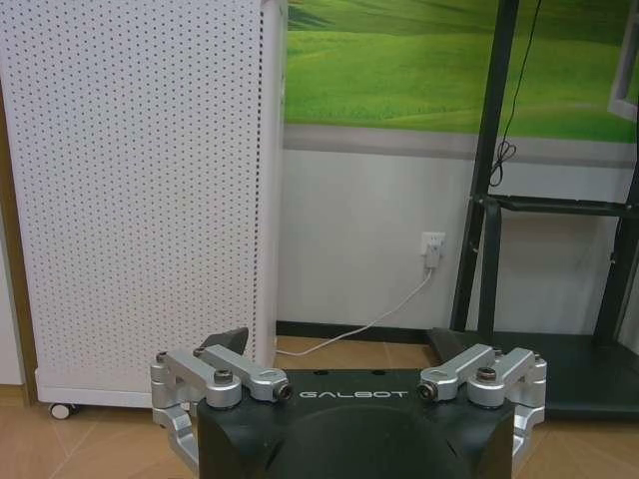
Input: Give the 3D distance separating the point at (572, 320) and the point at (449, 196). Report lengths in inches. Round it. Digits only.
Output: 27
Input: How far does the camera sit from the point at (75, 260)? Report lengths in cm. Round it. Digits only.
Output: 88
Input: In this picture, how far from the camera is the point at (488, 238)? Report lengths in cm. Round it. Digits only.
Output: 112
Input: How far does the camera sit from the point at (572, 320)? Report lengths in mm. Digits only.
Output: 1467
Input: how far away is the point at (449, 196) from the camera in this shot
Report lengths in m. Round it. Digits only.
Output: 1.36
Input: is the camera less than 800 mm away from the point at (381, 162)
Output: no
